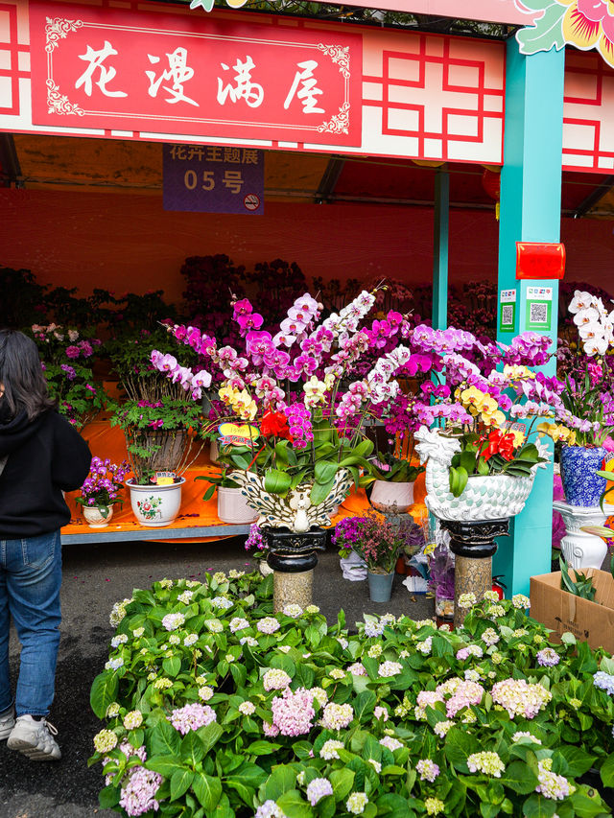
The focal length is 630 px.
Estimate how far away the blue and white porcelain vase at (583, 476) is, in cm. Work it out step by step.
Edges: (583, 446), (583, 507)
Physical size ≈ 29.6 cm
Size in the image = 507 - 446 = 61 px
Distance = focal length * physical size / size in the image = 630 * 29.6 / 61 = 305.7 cm
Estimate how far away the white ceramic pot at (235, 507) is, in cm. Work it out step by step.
Edges: (217, 516), (258, 516)
Physical size ≈ 25.8 cm
Size in the image = 258 - 217 = 41 px
Distance = focal length * physical size / size in the image = 630 * 25.8 / 41 = 396.4 cm
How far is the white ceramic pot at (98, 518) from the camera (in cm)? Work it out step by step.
Edges: (82, 513), (113, 513)
Physical size ≈ 18.5 cm
Size in the image = 113 - 82 = 31 px
Distance = focal length * physical size / size in the image = 630 * 18.5 / 31 = 376.0 cm
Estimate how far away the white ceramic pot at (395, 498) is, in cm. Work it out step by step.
Edges: (370, 496), (413, 496)
Physical size ≈ 28.1 cm
Size in the image = 413 - 370 = 43 px
Distance = focal length * physical size / size in the image = 630 * 28.1 / 43 = 411.7 cm
